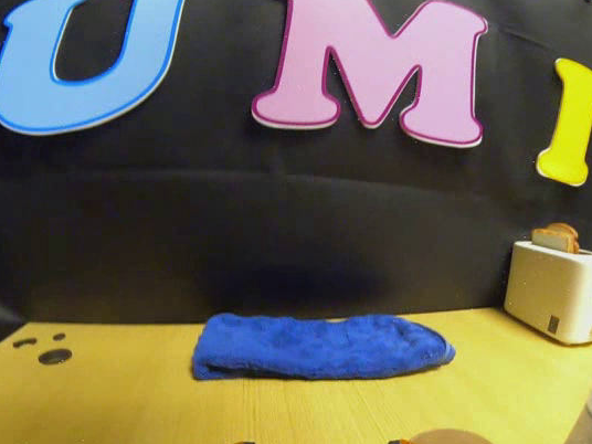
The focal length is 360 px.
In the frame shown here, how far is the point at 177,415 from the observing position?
30.0cm

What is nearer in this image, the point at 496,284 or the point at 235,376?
the point at 235,376

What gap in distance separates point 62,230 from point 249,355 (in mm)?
340

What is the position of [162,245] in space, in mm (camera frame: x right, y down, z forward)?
(-190, 32, 487)

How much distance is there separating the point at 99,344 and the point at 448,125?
0.651 m

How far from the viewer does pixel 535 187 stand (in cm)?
54.4

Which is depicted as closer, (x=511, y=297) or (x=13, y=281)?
(x=13, y=281)

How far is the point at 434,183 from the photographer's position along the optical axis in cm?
52.2

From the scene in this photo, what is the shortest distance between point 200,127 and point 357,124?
20.9 cm

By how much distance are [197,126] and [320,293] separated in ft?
1.105

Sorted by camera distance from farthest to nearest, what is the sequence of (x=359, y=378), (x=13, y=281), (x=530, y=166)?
(x=530, y=166)
(x=13, y=281)
(x=359, y=378)

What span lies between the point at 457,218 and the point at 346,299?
240 millimetres

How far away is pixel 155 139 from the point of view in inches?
17.12

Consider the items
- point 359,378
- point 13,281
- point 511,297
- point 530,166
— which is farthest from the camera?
point 511,297

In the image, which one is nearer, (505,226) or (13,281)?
(13,281)

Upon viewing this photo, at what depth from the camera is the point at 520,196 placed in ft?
1.795

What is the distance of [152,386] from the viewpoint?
35.8 centimetres

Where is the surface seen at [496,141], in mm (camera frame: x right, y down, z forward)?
(322, -166, 514)

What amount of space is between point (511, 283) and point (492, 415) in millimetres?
394

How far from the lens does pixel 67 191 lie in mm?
427

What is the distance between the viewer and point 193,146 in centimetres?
45.0

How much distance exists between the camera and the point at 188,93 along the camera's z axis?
1.401ft

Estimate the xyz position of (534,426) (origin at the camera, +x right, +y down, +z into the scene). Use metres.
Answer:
(0.244, 0.224, 0.245)
